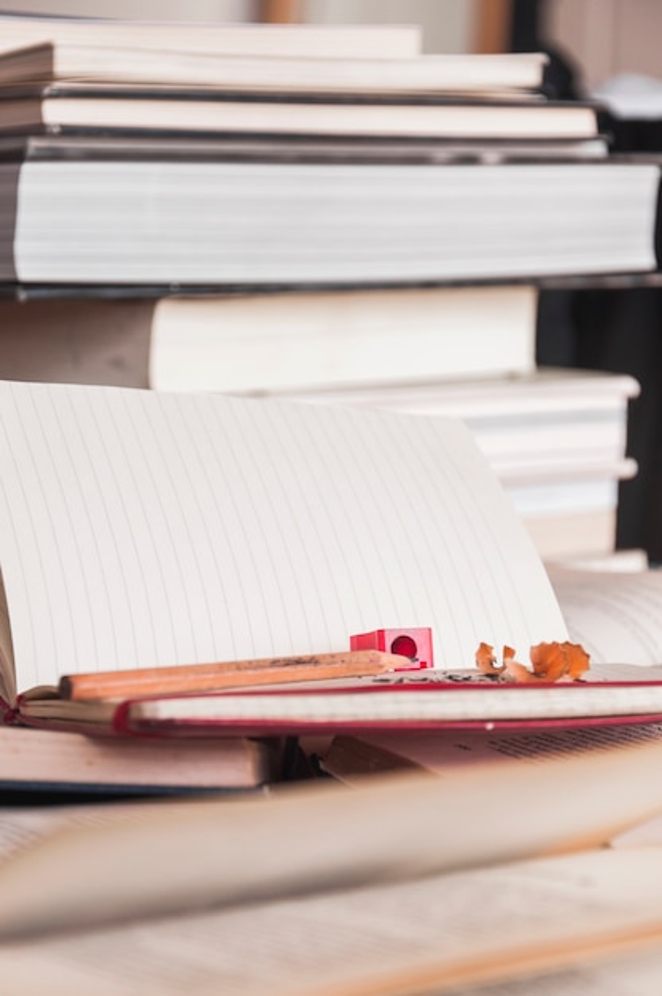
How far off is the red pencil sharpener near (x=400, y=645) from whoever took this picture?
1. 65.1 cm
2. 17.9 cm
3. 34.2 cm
1
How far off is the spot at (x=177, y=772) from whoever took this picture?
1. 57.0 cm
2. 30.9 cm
1
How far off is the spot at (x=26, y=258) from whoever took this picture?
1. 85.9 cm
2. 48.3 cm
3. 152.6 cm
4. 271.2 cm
1
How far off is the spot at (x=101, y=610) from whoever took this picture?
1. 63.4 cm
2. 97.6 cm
1
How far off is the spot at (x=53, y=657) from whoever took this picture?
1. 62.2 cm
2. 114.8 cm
1
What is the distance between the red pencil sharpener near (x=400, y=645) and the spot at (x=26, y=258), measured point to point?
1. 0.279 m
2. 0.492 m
1
